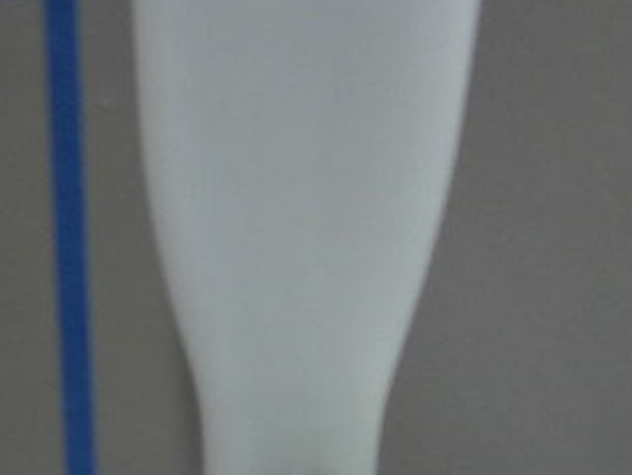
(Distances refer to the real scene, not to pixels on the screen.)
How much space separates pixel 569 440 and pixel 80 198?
163 mm

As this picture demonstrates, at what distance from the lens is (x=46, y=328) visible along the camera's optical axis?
27.8cm

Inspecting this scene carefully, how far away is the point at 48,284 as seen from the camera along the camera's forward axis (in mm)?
275

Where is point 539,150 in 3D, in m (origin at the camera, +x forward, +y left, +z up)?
(0.269, -0.062, 0.024)

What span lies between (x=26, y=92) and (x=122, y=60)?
0.030 meters

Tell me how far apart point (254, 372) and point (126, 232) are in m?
0.101

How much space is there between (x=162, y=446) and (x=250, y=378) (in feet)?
0.366

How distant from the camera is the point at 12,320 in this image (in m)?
0.277

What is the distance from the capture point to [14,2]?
259 mm

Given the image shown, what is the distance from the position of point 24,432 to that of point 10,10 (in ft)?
0.427

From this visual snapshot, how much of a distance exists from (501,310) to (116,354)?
11.6 cm

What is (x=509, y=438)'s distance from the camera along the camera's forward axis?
11.22 inches

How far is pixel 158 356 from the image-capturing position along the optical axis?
0.280 meters

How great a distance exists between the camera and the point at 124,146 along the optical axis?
0.267m

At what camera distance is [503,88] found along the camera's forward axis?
0.870 ft

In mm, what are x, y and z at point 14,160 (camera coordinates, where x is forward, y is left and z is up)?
(268, 90, 23)

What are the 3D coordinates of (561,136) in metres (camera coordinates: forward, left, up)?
(0.268, -0.068, 0.028)

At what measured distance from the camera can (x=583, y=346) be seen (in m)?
0.280
